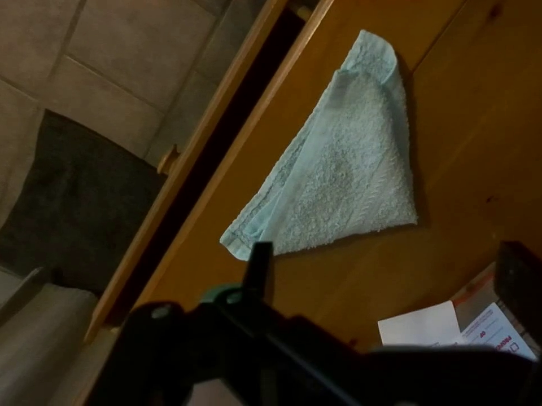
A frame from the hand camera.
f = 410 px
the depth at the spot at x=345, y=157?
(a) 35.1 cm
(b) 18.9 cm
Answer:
(a)
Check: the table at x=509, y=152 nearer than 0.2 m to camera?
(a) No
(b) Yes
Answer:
(a)
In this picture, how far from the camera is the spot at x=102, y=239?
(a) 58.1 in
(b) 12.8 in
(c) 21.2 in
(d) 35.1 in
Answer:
(a)
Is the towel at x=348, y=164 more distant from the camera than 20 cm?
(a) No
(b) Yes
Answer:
(b)
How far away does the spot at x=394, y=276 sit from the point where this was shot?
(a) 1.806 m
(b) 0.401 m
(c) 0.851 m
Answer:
(b)
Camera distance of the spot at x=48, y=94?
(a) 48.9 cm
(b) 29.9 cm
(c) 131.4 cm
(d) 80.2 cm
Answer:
(c)
